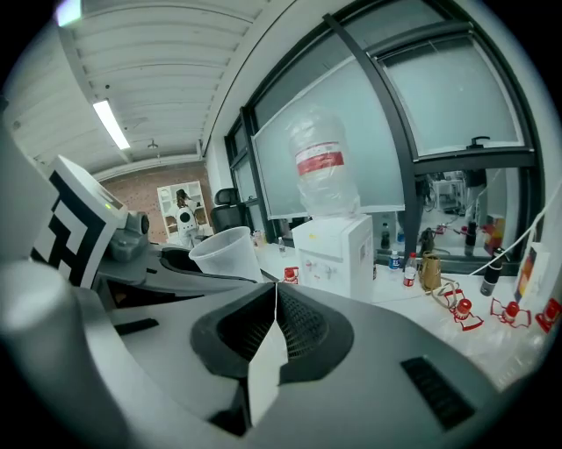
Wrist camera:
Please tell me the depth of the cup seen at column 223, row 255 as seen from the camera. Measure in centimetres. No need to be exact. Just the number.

10

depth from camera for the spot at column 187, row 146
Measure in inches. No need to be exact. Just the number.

102

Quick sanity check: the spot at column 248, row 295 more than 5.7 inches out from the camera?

Nope.

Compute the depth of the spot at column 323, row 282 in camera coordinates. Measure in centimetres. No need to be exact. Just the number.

57

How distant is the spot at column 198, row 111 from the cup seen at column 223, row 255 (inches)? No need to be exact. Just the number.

113

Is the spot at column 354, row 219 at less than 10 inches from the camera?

Nope.

